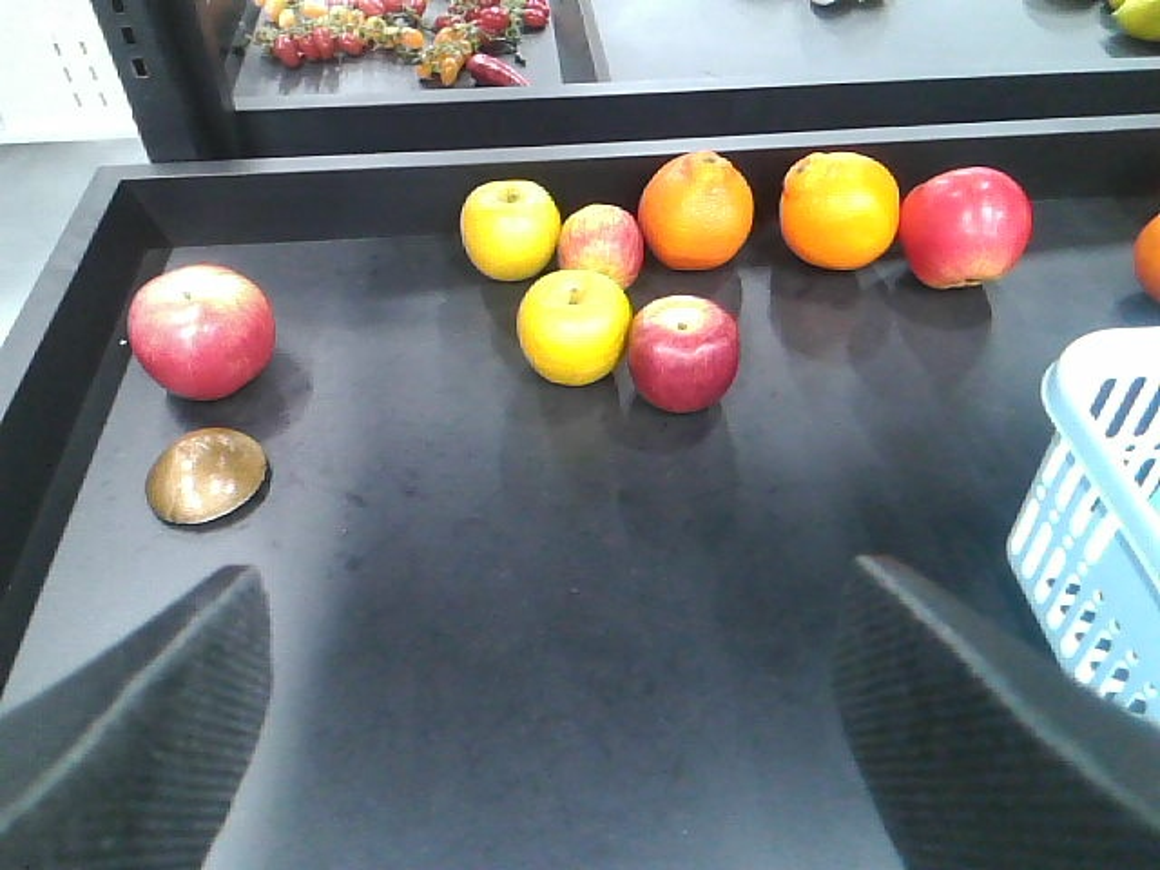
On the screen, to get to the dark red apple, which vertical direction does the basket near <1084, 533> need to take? up
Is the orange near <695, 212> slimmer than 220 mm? yes
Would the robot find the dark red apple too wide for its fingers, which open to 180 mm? no
